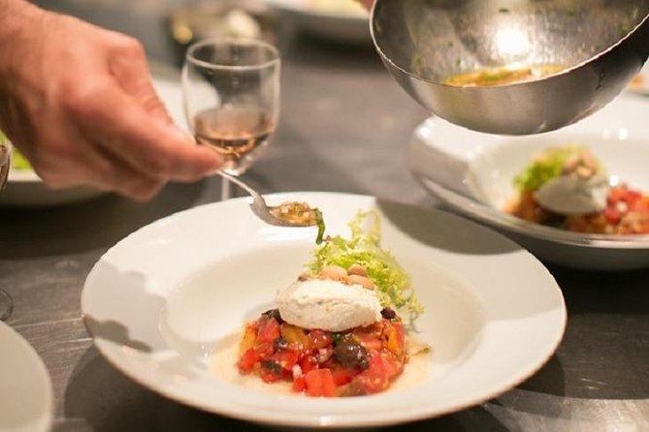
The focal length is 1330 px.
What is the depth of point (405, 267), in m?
0.805
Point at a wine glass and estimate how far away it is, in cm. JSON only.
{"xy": [231, 98], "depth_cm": 95.5}
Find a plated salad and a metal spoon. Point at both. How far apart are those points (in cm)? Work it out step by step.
Plated salad: at (338, 322), depth ≈ 72.8 cm
Metal spoon: at (265, 208), depth ≈ 76.8 cm
Gap across the image ≈ 7.5 cm
Depth gap = 76.8 - 72.8 = 4.0 cm
Total distance = sqrt(gap across the image^2 + depth gap^2) = sqrt(7.5^2 + 4.0^2) = 8.5 cm
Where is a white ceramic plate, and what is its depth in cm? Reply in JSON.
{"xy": [256, 259], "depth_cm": 81.3}
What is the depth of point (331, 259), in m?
0.785
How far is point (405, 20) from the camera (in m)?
0.864
